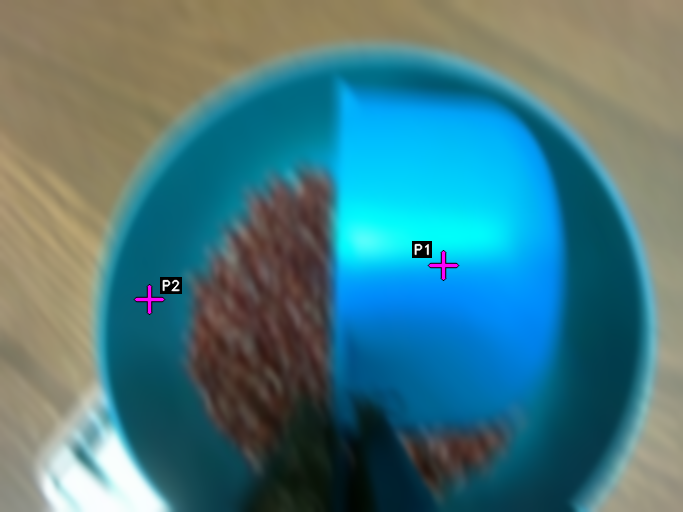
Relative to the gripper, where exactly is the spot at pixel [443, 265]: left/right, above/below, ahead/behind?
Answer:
right: 0.7 inches / up: 0.8 inches / forward: 0.8 inches
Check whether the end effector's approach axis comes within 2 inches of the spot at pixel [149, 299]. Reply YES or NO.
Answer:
NO
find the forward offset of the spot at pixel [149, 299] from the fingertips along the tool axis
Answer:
3.7 inches
